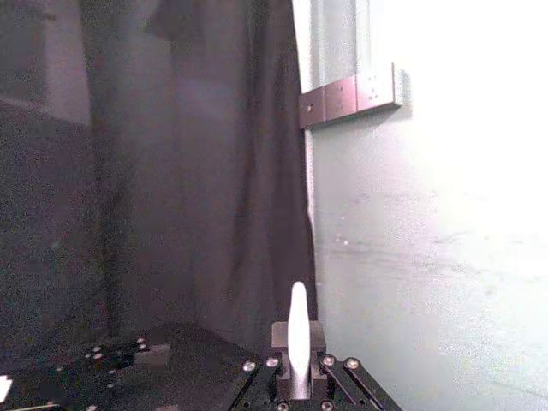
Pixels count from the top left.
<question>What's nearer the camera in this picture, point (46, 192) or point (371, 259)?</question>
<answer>point (46, 192)</answer>
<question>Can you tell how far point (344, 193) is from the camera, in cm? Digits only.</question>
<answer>80.2</answer>
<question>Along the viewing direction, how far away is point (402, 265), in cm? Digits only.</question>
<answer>69.9</answer>
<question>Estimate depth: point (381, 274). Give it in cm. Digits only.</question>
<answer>73.6</answer>
